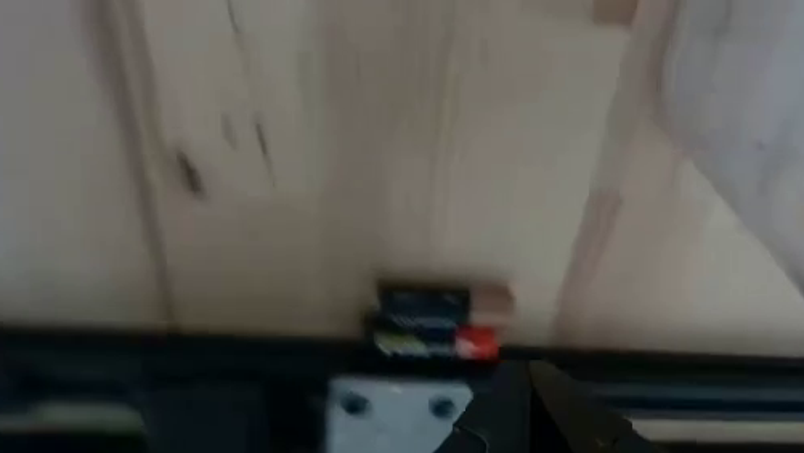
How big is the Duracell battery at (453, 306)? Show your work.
True size ≈ 4.8 cm
Edge pixels: (379, 305), (514, 307)
Apparent size = √((514 - 379)² + (307 - 305)²) = 135 px
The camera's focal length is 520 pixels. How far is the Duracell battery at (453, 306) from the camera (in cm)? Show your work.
Distance from the camera = focal length × true size / apparent size = 520 × 4.8 / 135 = 18.5 cm
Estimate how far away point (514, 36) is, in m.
0.145
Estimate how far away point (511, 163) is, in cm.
16.5
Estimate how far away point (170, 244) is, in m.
0.168
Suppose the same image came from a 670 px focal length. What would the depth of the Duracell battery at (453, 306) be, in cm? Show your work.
Distance from the camera = focal length × true size / apparent size = 670 × 4.8 / 135 = 23.8 cm
